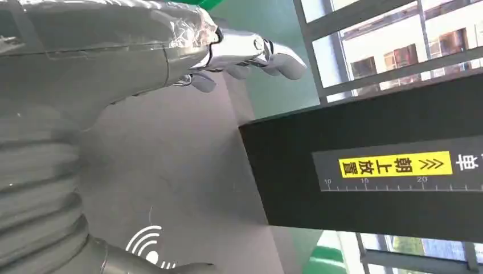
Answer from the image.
How wide must the gripper open to fit around the yellow label? (Unit: mm) Return JSON. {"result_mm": 18}
Quick one: depth of the yellow label? (Unit: mm) Return JSON. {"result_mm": 188}
